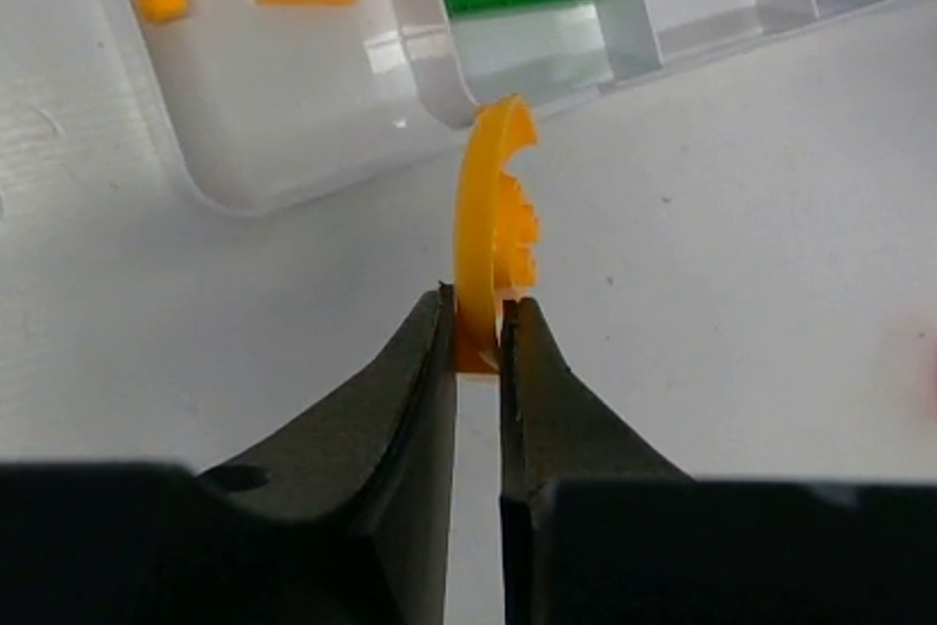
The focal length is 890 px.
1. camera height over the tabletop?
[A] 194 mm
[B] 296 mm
[B] 296 mm
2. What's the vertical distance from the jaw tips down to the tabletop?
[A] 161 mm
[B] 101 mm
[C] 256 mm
[A] 161 mm
